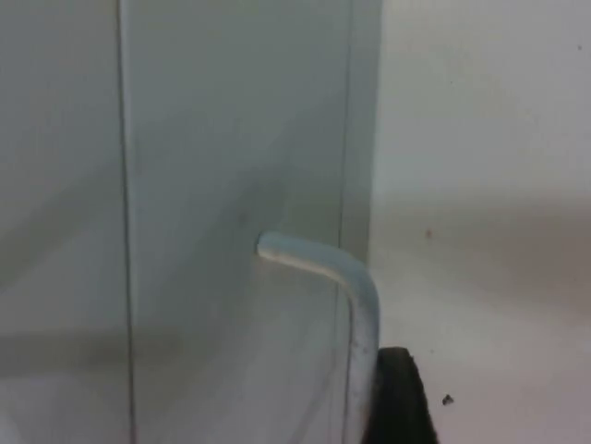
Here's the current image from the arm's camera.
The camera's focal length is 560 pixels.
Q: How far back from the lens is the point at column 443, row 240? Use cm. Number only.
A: 17.0
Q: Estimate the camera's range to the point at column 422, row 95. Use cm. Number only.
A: 16.7
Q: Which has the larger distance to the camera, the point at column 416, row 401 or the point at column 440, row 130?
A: point at column 440, row 130
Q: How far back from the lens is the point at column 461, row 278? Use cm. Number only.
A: 16.8
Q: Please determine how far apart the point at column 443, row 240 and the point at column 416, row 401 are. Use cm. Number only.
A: 8.4
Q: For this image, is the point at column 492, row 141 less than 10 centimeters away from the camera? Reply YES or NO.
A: NO
